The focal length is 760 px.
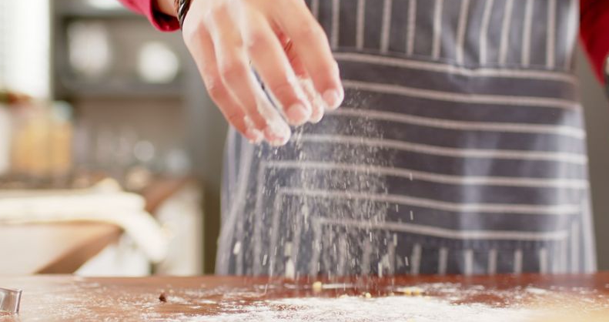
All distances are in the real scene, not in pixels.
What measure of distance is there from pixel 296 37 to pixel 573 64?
2.08ft

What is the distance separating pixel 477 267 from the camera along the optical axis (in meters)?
0.99

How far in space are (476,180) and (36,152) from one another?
2.15 metres

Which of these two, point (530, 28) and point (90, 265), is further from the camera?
point (90, 265)

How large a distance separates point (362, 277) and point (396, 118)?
23 cm

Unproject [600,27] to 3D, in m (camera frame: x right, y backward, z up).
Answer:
(0.46, -1.20, 0.21)

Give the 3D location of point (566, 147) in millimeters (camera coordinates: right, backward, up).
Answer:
(358, -1052, 19)

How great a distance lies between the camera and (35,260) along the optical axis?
95 cm

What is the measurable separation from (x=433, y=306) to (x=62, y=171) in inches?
84.6

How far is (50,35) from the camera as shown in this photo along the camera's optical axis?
3.36 m

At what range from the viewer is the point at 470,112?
1.00 metres

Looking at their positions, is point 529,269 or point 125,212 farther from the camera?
point 125,212

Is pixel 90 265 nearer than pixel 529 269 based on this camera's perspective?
No

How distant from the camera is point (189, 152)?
2.96 meters

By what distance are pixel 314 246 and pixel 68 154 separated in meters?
2.36

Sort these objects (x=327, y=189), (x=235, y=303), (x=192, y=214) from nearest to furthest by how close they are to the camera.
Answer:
(x=235, y=303) < (x=327, y=189) < (x=192, y=214)

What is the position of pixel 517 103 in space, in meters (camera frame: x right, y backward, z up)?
(0.28, -1.02, 0.08)

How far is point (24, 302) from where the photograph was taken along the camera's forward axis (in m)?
0.68

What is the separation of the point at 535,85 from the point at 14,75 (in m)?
2.41

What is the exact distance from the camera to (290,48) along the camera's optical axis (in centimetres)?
68

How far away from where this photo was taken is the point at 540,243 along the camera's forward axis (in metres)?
1.02

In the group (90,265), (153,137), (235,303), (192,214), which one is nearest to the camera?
(235,303)

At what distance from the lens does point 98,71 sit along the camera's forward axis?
11.3ft
